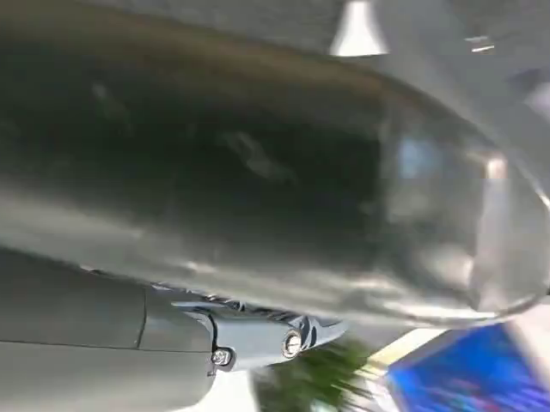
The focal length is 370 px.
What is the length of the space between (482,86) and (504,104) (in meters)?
0.07

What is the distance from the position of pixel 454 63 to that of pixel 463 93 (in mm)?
118

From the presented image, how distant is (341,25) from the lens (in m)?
1.22

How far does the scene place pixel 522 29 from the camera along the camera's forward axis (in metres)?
1.56

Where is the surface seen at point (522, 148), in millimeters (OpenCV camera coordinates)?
(515, -120, 802)

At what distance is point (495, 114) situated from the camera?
2.848 feet

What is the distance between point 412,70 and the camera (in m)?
1.01

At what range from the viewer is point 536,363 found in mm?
5110

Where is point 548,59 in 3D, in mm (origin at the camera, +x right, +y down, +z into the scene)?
(1263, -678, 1784)

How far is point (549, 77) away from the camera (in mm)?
1909

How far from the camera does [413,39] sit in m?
0.99

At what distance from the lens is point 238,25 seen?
1115mm

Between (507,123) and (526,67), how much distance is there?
121.5 centimetres

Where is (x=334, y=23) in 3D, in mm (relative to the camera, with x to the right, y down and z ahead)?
(194, -599, 1230)

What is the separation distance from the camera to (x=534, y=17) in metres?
1.53
